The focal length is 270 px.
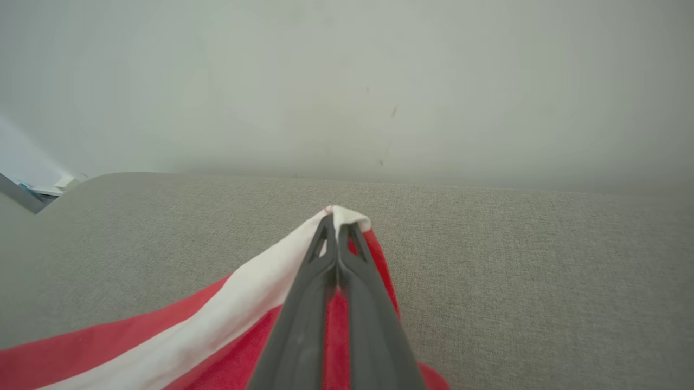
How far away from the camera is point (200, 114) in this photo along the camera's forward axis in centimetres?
46.5

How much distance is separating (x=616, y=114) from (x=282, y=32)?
399 mm

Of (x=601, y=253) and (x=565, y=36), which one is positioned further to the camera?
(x=565, y=36)

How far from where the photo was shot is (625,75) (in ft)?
0.835

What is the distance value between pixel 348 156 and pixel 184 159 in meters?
0.383

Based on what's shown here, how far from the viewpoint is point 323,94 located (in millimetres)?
371

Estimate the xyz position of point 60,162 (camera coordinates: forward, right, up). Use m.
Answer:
(0.772, -0.876, 0.161)

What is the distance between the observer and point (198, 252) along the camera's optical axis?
0.262m

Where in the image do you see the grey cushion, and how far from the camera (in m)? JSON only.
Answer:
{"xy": [515, 260], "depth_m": 0.180}

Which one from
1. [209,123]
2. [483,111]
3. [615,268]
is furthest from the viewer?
[209,123]

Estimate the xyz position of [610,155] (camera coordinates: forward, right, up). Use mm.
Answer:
(314, 324, 73)

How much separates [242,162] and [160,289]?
0.335 metres

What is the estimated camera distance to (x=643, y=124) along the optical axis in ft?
0.918

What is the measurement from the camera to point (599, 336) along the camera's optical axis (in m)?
0.137

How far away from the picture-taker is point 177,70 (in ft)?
1.351

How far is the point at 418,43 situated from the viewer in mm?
293

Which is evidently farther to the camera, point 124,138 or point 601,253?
point 124,138

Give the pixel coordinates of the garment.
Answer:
(228, 319)

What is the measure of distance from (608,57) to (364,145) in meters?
0.288
